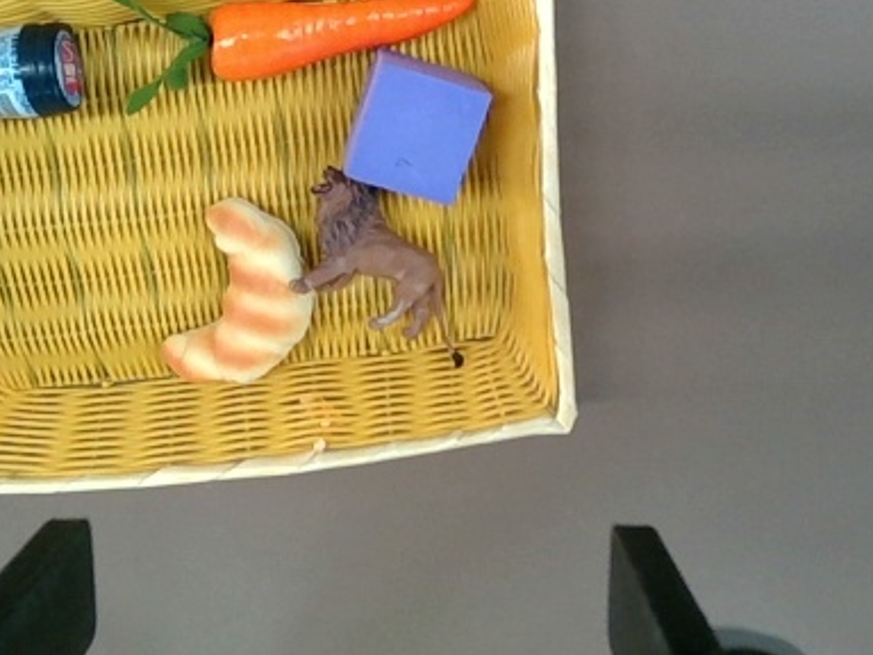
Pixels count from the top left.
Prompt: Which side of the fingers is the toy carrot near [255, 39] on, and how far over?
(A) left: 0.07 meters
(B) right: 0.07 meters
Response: (A) left: 0.07 meters

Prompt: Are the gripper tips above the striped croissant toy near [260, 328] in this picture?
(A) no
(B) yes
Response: (A) no

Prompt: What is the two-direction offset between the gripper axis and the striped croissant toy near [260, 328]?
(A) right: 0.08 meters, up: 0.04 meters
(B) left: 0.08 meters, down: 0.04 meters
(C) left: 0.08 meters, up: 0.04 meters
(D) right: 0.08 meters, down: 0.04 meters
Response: (B) left: 0.08 meters, down: 0.04 meters

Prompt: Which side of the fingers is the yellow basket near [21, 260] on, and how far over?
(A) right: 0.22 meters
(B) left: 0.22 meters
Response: (B) left: 0.22 meters

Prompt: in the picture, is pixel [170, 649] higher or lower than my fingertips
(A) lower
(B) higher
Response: (A) lower

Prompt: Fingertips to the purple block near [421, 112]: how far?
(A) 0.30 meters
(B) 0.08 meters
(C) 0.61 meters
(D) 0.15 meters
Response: (A) 0.30 meters

